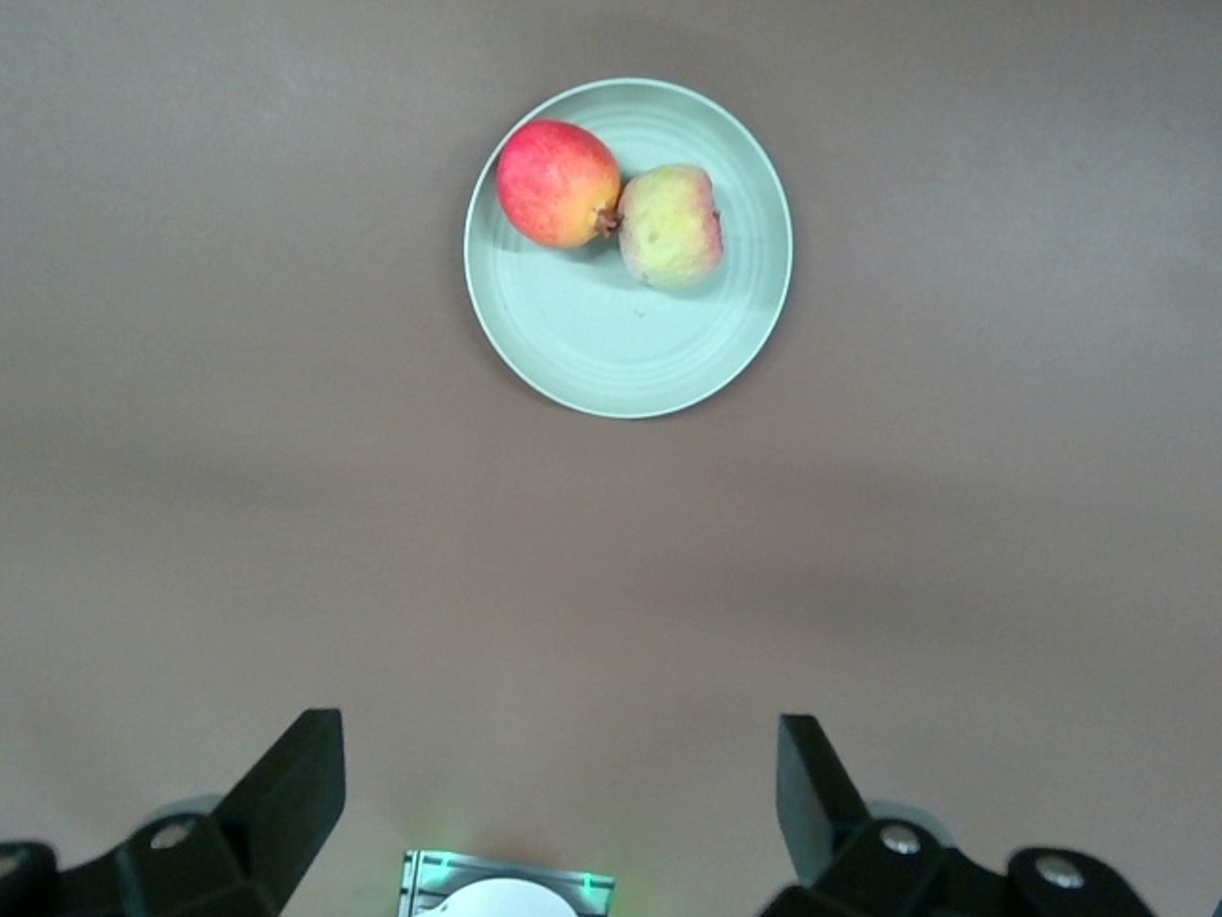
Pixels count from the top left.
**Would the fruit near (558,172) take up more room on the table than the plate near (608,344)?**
no

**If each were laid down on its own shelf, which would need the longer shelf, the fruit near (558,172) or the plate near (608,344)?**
the plate

